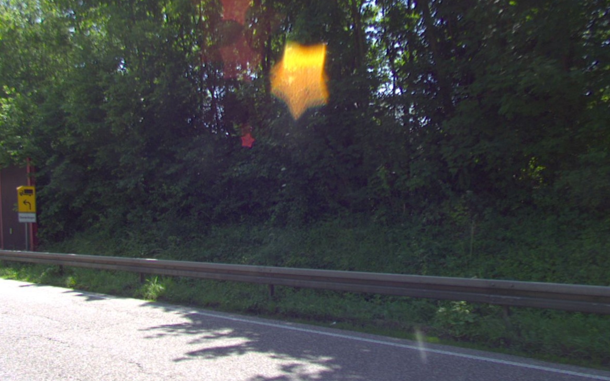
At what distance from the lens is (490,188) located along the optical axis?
13.1 meters

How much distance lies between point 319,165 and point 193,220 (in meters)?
4.80

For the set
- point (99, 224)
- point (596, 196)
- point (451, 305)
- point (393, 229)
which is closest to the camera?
point (451, 305)

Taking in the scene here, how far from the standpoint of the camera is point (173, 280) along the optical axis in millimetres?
12799

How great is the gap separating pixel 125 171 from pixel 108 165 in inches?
29.6

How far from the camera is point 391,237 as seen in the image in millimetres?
11876

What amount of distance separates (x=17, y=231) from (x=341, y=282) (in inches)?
668

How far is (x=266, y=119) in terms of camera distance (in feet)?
53.6

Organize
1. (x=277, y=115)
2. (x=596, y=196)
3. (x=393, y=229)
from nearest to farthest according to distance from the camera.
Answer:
(x=596, y=196), (x=393, y=229), (x=277, y=115)

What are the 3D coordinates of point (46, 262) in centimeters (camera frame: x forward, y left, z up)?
(1426, 741, -199)

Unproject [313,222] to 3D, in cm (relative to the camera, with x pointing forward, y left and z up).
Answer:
(1368, -21, -82)

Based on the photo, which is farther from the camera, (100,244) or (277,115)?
(100,244)

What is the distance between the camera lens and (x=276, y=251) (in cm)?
1246

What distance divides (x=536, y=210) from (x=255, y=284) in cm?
601

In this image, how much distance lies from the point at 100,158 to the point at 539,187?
14.0 m

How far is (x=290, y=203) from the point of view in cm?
1446

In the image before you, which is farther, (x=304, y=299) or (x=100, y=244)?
(x=100, y=244)

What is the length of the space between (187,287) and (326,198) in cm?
447

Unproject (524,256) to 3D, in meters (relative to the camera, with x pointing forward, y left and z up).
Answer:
(9.54, -3.80, -1.13)

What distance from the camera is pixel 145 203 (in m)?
18.9

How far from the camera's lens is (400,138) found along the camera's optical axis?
1284cm

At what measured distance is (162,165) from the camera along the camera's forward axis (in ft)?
60.5
